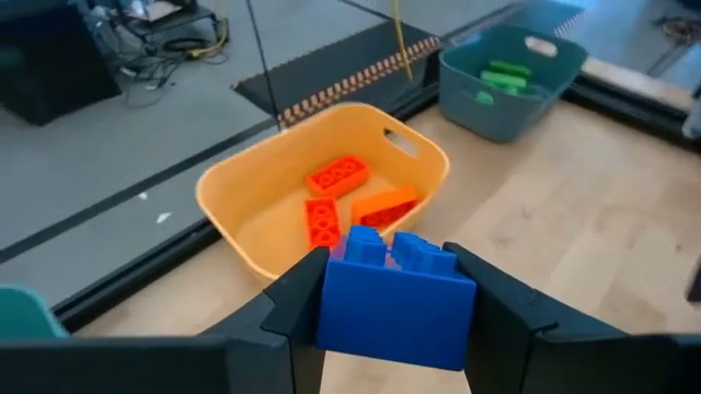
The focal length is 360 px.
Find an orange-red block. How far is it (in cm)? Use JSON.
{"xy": [342, 175], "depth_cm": 38.8}
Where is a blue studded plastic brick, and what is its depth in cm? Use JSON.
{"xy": [398, 296], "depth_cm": 7.7}
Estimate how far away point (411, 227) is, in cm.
36.3
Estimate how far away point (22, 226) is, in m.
1.358
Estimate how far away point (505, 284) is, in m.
0.075
